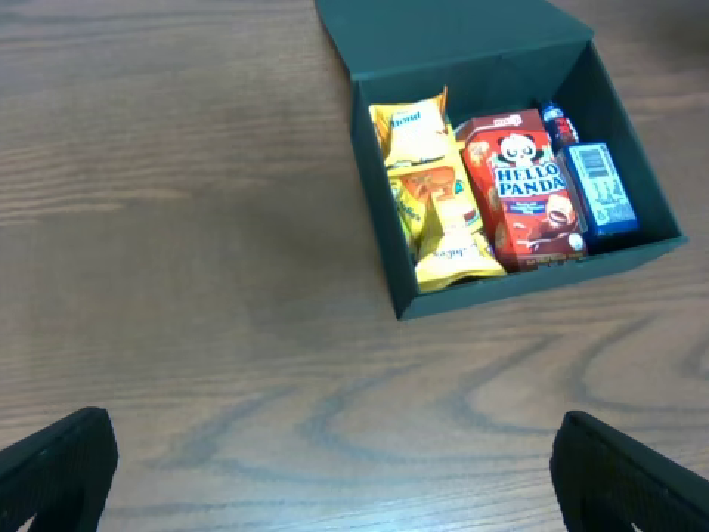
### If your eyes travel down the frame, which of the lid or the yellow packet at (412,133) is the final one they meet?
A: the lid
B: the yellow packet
B

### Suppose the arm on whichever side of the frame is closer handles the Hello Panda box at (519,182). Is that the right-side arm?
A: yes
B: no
A

